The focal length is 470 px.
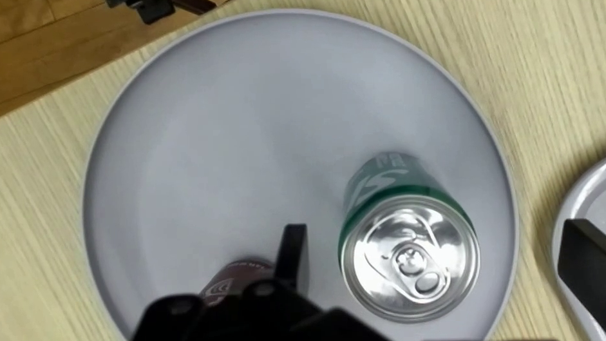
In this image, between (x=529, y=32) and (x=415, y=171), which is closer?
(x=415, y=171)

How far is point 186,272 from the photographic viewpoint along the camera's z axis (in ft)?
1.022

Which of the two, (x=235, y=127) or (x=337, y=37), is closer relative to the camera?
(x=337, y=37)

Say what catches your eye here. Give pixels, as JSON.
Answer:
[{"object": "Dr Pepper can", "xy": [238, 278]}]

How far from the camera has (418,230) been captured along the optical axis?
177 mm

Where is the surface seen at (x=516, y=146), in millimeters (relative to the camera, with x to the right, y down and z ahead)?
(125, -14, 266)

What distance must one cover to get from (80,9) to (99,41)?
73 mm

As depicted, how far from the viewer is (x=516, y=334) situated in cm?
28.6

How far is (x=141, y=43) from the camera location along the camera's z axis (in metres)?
1.068

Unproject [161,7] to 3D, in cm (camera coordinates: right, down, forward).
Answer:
(-9.3, -10.7, 32.4)

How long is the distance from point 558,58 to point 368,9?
110 millimetres

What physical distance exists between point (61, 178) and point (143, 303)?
3.81 inches

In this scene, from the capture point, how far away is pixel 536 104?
0.853 ft

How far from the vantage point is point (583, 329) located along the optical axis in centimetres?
27.7

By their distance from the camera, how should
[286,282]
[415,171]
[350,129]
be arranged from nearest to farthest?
[286,282] → [415,171] → [350,129]

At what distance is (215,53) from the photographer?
28.0cm

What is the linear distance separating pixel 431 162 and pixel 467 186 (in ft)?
0.084

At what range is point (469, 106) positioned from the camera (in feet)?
0.833
